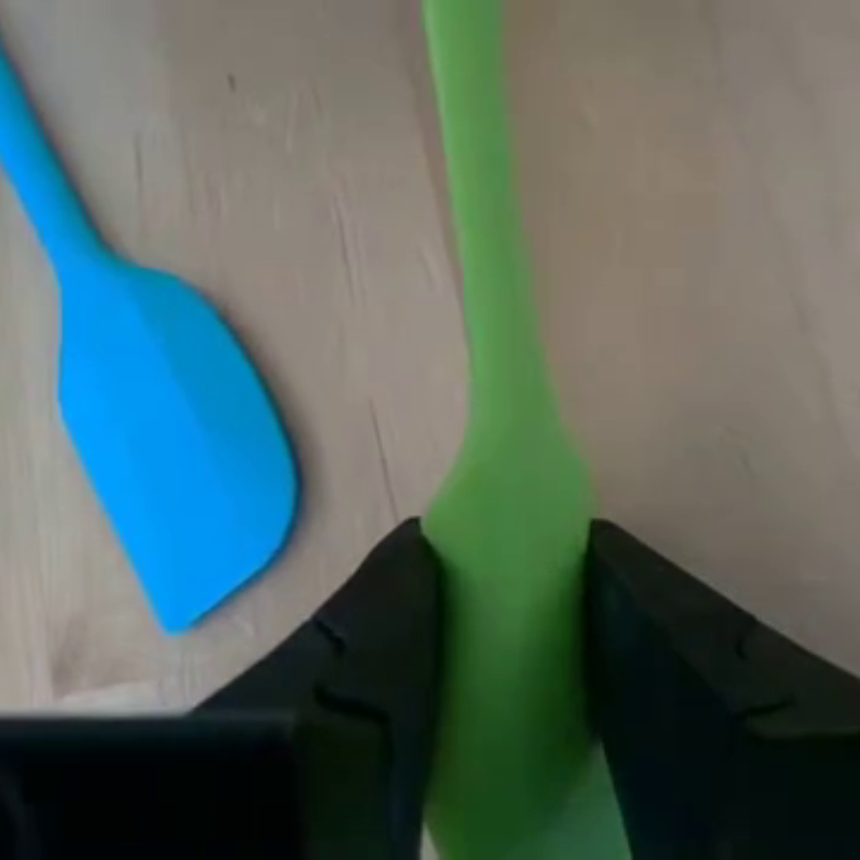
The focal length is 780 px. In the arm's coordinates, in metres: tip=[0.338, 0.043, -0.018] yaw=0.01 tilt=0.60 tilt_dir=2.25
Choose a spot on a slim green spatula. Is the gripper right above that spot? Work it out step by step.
Slim green spatula: at (521, 801)
Going straight down, the gripper lands at: (515, 559)
Error right in the picture ≈ 0.007 m
Error up in the picture ≈ -0.027 m
Picture right, in the arm's axes = (cos(yaw), sin(yaw)) = (cos(0.01), sin(0.01)) = (1.000, 0.010)
Picture up, in the arm's axes = (-sin(yaw), cos(yaw)) = (-0.010, 1.000)
Move = error right × picture right + error up × picture up = 0.007 × (1.000, 0.010) + (-0.027) × (-0.010, 1.000) = (0.007, -0.027) m
Goal = tip + move = (0.338, 0.043) + (0.007, -0.027) = (0.345, 0.016) m
Distance to move = √(0.007² + (-0.027)²) = 0.028 m
Lined up (within 0.02 m)? 0.028 ≥ 0.02, so no
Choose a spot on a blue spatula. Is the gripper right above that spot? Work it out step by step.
Blue spatula: at (170, 419)
Going straight down, the gripper lands at: (515, 559)
Error right in the picture ≈ -0.051 m
Error up in the picture ≈ 0.021 m
Picture right, in the arm's axes = (cos(yaw), sin(yaw)) = (cos(0.01), sin(0.01)) = (1.000, 0.010)
Picture up, in the arm's axes = (-sin(yaw), cos(yaw)) = (-0.010, 1.000)
Move = error right × picture right + error up × picture up = -0.051 × (1.000, 0.010) + 0.021 × (-0.010, 1.000) = (-0.051, 0.020) m
Goal = tip + move = (0.338, 0.043) + (-0.051, 0.020) = (0.287, 0.063) m
Distance to move = √((-0.051)² + 0.020²) = 0.055 m
Lined up (within 0.02 m)? 0.055 ≥ 0.02, so no
